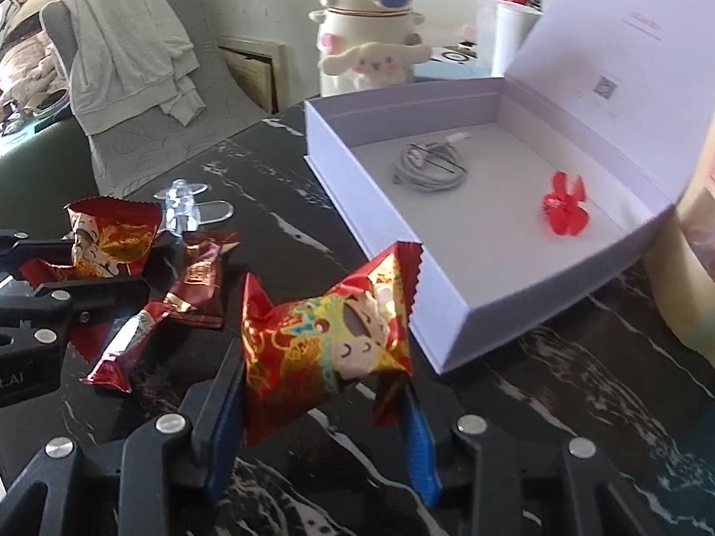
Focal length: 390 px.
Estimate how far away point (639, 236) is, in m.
0.194
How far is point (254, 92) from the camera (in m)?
1.016
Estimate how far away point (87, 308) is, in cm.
12.5
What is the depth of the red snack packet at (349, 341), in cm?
9.7
